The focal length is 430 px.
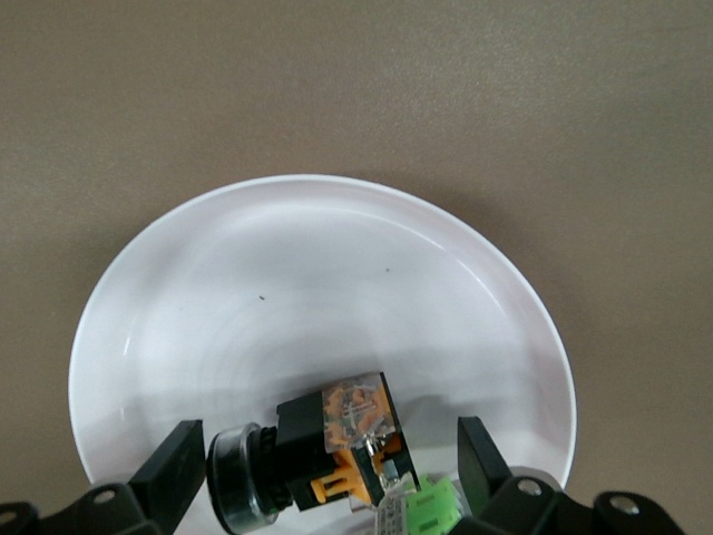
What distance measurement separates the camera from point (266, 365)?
0.171 m

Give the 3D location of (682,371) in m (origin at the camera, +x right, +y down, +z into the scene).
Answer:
(0.123, 0.039, 0.163)

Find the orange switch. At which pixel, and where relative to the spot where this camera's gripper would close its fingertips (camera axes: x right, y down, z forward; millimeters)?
(323,446), offset (-1, -3, -25)

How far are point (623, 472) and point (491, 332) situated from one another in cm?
8.6

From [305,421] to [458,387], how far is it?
0.059 m

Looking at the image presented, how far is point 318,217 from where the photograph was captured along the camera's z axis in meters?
0.153

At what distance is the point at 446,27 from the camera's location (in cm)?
14.1

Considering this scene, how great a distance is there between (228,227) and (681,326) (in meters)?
0.171

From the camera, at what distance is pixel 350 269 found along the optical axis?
0.159 meters

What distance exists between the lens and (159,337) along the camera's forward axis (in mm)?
171

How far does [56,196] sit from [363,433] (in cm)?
14.6

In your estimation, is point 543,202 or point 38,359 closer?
point 543,202

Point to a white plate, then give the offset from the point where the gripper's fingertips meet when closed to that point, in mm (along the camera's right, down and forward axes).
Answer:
[334, 279], offset (2, -56, -3)

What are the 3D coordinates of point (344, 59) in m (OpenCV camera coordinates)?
(-0.005, -0.071, 0.146)

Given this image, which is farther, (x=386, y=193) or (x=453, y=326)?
(x=453, y=326)

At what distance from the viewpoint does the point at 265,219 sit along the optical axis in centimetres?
15.5

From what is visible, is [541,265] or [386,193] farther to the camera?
[541,265]

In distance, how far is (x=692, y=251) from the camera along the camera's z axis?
0.152 metres

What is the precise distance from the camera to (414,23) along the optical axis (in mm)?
142
